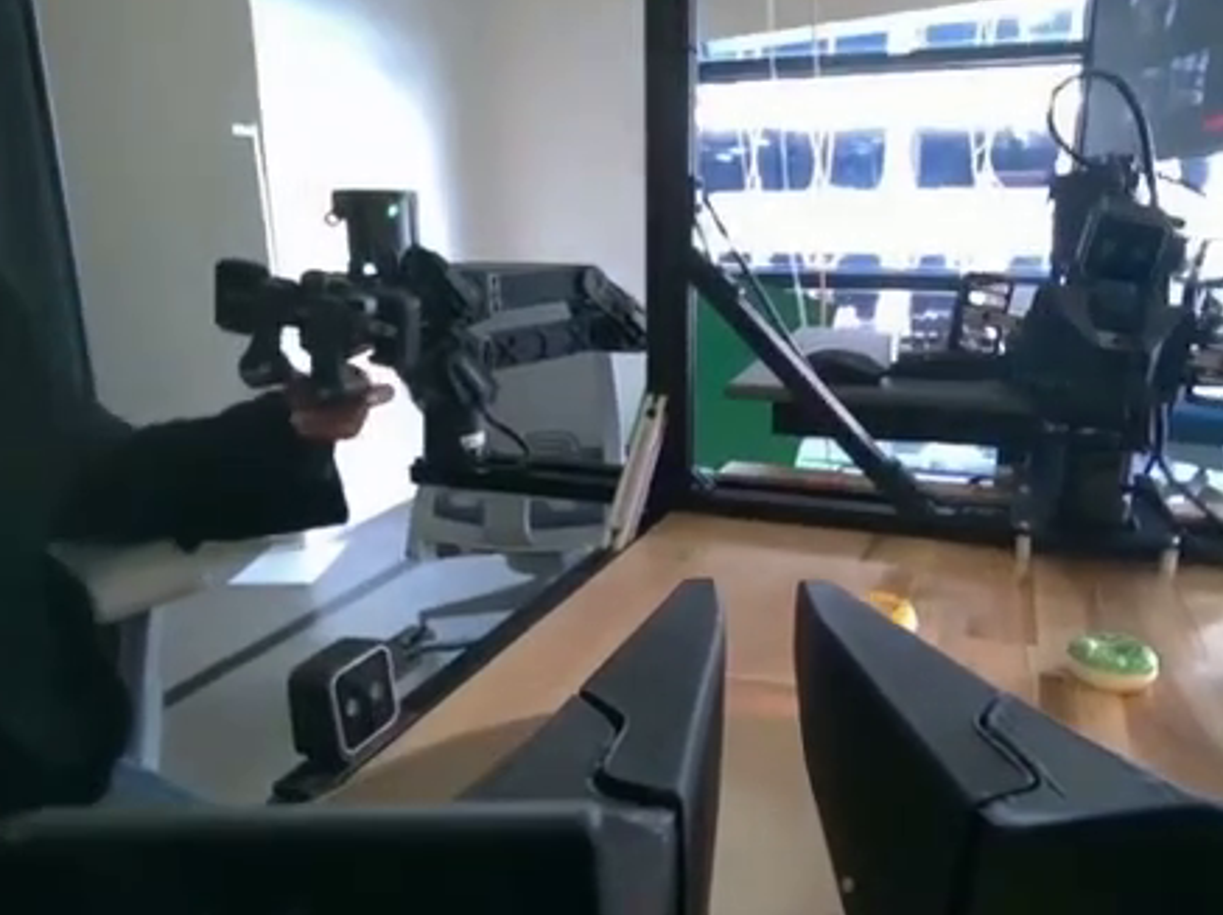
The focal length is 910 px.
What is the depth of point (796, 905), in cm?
34.3
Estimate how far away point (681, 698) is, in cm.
7.4
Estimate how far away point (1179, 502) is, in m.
0.770
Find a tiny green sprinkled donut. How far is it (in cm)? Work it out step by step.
Position in the image: (1112, 661)
Endpoints: (1070, 663), (1157, 663)
Span in pixels = 1157 - 1070 = 87 px
Real span ≈ 4.8 cm
Distance from the camera = focal length · real span / span in pixels = 910 · 4.8 / 87 = 50.2 cm
